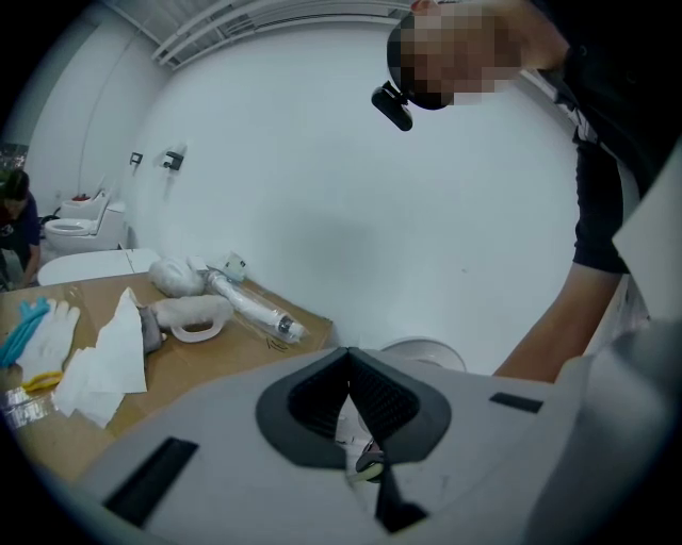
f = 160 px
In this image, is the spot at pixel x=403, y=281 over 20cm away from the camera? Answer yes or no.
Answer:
Yes
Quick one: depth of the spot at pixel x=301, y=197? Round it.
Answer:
In camera coordinates, the spot at pixel x=301, y=197 has a depth of 58cm.
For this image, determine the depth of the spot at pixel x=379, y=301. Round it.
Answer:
The camera sees the spot at pixel x=379, y=301 at a depth of 58cm.
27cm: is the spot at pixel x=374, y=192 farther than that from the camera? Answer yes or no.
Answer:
Yes
